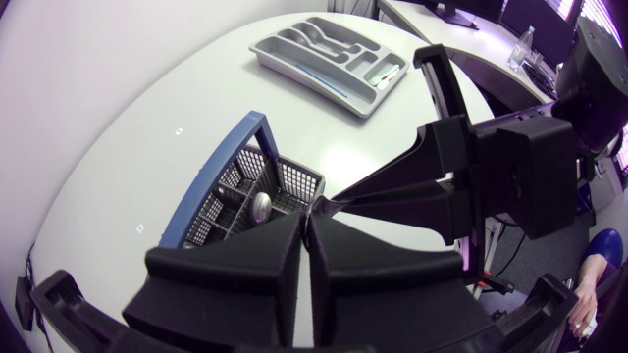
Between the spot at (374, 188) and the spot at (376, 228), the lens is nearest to the spot at (374, 188).
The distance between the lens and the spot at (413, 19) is 81.0 cm.
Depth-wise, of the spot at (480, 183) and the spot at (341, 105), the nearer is the spot at (480, 183).
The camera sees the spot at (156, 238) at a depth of 32.9 cm.
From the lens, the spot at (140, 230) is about 33.3 cm away.
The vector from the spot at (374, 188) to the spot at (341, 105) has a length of 37.9 cm.
